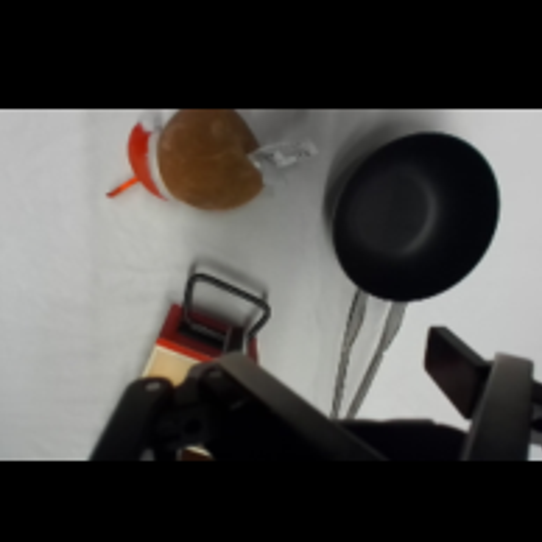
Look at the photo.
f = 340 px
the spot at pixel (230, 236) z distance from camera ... 0.404 m
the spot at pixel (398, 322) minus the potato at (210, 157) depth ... 0.153 m
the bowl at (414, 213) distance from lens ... 0.406 m
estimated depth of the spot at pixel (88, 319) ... 0.419 m
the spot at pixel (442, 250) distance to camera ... 0.402 m
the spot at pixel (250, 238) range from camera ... 0.407 m
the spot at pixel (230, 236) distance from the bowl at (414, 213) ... 0.221 m
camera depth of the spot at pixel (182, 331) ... 0.374 m
